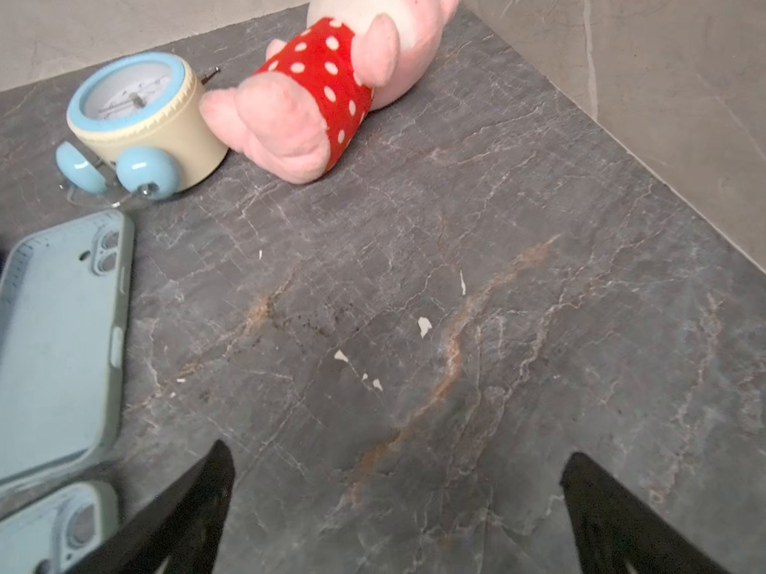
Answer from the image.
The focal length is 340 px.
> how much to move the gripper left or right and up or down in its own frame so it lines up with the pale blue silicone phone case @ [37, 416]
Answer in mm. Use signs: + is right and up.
(-183, -51)
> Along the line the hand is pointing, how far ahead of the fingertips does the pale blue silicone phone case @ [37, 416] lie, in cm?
6.3
